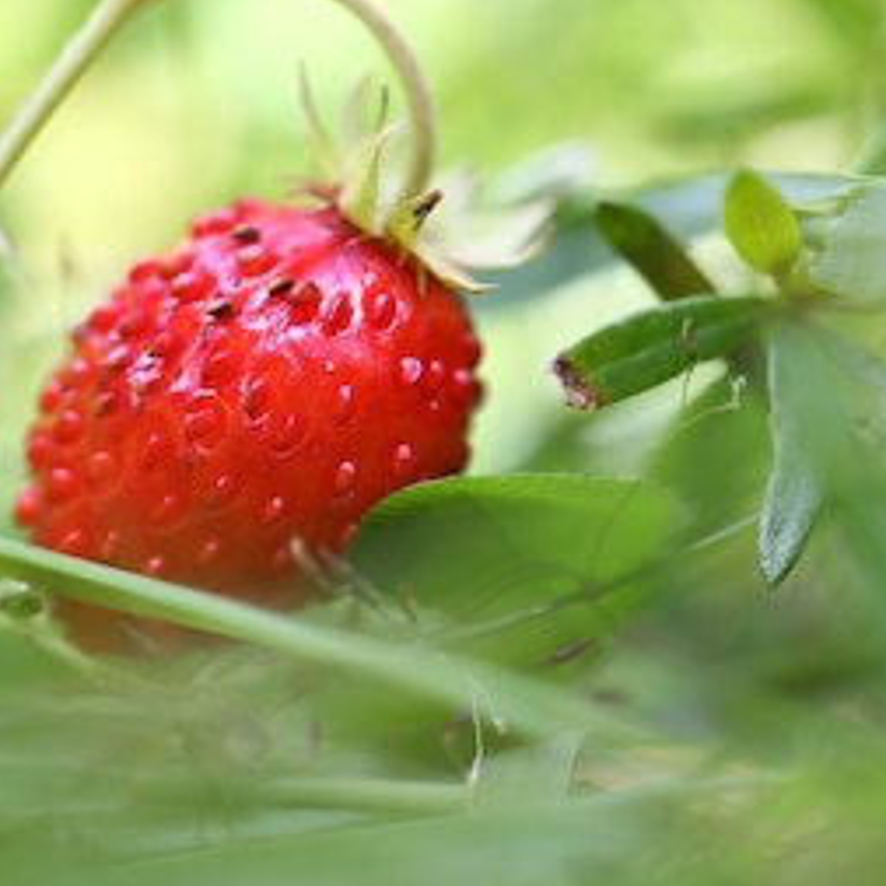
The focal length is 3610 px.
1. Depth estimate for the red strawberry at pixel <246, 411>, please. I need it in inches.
4.6 in
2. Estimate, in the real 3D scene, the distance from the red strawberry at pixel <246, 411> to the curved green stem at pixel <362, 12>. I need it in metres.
0.014 m
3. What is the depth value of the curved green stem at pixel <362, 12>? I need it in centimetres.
11.7 cm
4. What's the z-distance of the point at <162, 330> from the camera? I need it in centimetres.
12.0 cm
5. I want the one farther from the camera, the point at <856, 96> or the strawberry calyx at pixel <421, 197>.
the point at <856, 96>
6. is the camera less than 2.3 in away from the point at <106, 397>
no
